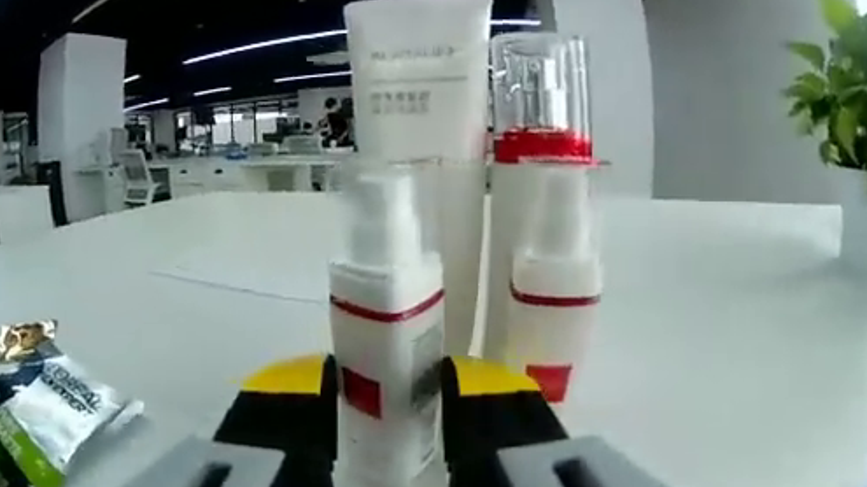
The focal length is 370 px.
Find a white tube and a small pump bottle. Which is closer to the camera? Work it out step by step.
White tube: pixel (415, 48), depth ≈ 13.0 cm
Small pump bottle: pixel (384, 284), depth ≈ 9.2 cm
Depths: 9.2 < 13.0
Closer: small pump bottle
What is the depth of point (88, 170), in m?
2.981
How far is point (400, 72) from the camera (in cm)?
13.2
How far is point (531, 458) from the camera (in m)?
0.056
